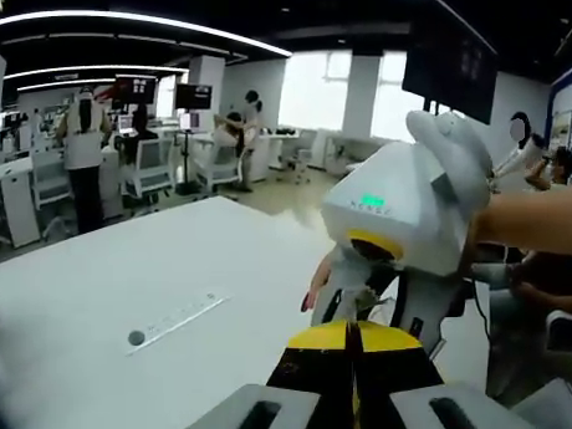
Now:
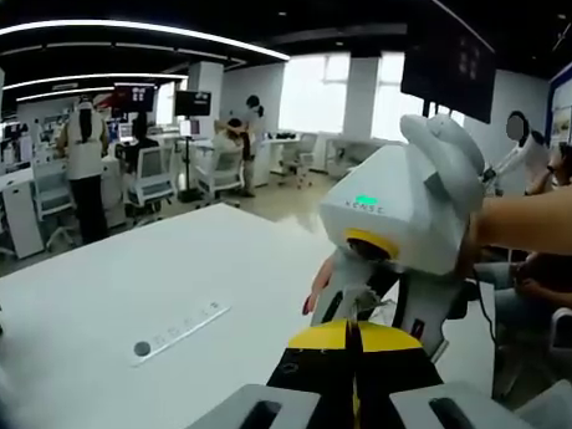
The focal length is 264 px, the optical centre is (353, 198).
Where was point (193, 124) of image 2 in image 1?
[193, 118]
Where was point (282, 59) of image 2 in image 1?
[284, 55]
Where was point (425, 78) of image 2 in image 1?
[427, 78]
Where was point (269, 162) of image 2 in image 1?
[267, 157]
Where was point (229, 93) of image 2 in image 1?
[229, 88]
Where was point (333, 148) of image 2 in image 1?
[333, 145]
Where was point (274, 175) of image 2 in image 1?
[272, 171]
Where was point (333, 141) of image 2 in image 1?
[333, 138]
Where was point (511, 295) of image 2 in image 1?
[506, 296]
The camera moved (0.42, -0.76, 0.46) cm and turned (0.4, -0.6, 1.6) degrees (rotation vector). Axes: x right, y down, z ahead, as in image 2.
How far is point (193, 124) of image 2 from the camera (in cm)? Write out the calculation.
Match in image 1: (193, 118)
Lens distortion: too large to triangulate
Depth ≈ 311.5 cm
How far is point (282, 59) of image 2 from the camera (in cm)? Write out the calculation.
Match in image 1: (284, 55)
Lens distortion: too large to triangulate
Depth ≈ 535.7 cm
